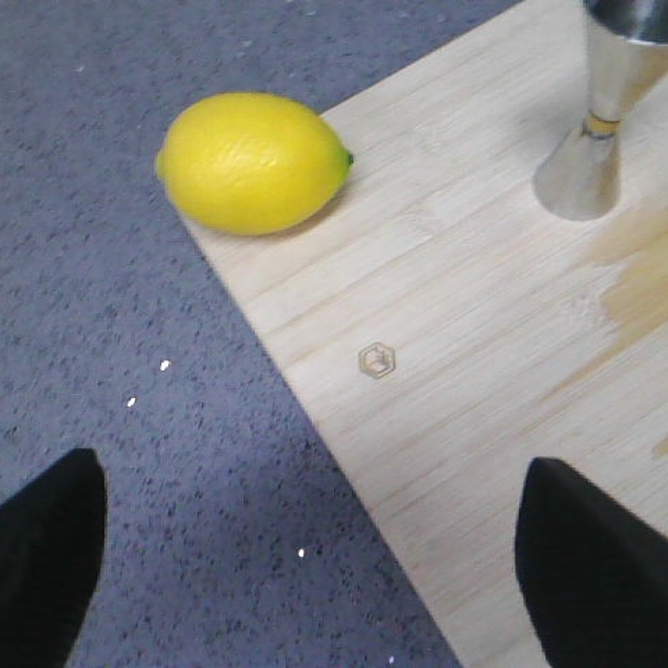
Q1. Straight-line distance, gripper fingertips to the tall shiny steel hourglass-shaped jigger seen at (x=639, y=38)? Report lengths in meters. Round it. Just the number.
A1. 0.21

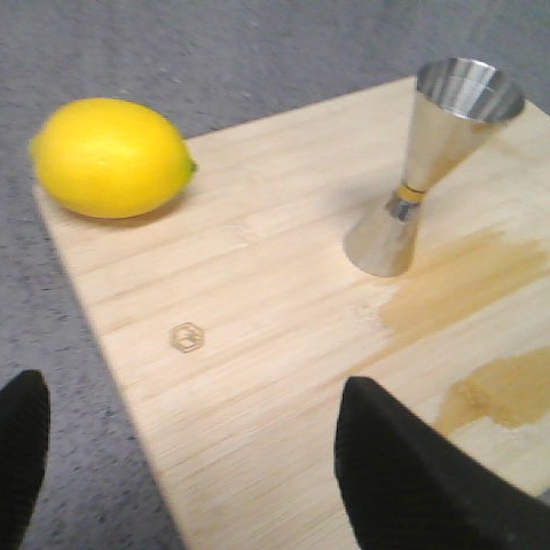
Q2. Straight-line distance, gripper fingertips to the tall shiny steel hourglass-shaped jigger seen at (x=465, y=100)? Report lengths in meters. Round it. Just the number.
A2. 0.22

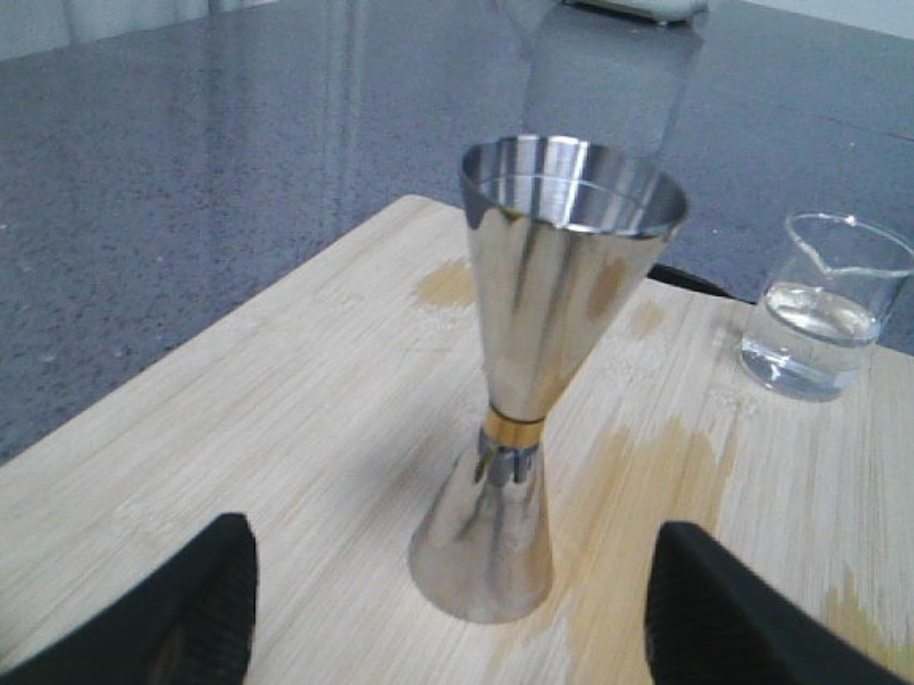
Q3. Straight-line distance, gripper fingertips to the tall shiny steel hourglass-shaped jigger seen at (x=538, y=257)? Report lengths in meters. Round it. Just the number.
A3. 0.06

